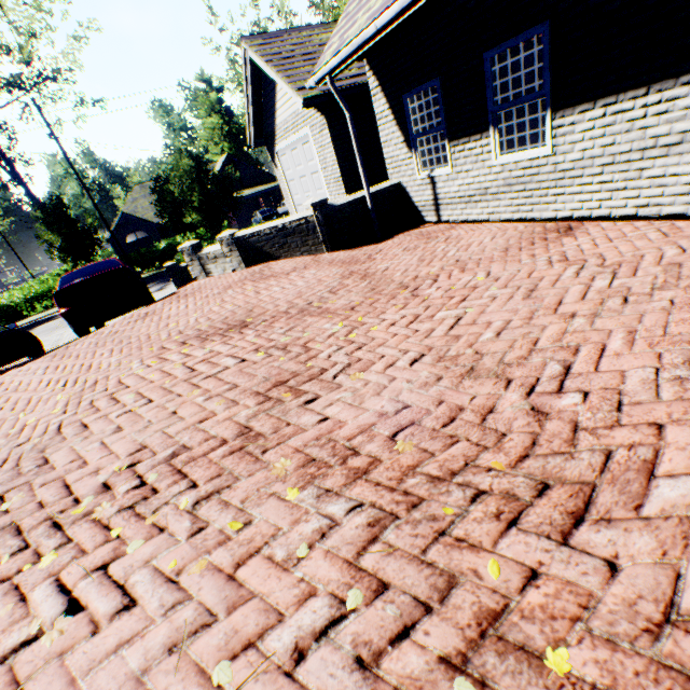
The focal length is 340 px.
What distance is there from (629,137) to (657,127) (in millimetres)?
286

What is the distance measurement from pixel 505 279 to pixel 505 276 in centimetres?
11

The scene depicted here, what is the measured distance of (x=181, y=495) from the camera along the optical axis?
7.82ft

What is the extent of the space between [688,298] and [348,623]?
11.8 feet

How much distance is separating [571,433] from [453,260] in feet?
12.4

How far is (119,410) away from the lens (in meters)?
3.65

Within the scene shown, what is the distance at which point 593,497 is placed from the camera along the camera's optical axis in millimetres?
1706

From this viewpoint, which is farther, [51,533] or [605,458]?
[51,533]

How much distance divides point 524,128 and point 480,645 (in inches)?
271

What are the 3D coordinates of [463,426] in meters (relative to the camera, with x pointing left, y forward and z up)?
(-0.79, 2.32, -0.55)

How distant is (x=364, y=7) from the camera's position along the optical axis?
5.97 meters

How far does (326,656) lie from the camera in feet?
4.62

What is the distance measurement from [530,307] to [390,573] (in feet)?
9.38

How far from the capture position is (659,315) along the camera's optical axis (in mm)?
2818

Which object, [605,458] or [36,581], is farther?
[36,581]

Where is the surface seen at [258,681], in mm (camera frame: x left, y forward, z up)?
(349, 1388, -1355)

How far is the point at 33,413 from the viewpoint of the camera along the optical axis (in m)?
4.23

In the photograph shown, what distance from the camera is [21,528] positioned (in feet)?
8.12

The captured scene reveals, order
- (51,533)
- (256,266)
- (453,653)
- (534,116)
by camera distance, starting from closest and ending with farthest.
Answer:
1. (453,653)
2. (51,533)
3. (534,116)
4. (256,266)

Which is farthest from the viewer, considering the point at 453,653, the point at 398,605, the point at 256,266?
the point at 256,266

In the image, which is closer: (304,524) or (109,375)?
(304,524)

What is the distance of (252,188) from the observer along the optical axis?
1537 inches

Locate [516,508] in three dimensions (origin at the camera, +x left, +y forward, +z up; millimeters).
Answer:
(-874, 1753, -830)
